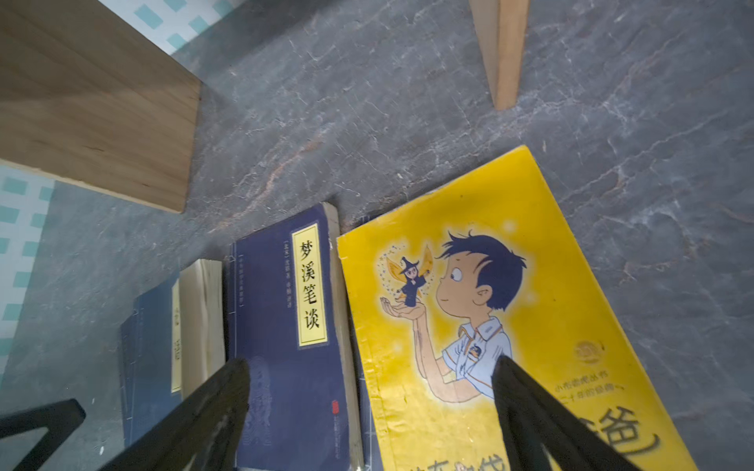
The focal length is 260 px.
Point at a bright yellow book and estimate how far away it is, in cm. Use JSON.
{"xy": [472, 283], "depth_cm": 15.4}
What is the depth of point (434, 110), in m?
0.228
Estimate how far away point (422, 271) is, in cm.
17.1
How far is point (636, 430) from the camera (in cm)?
11.1
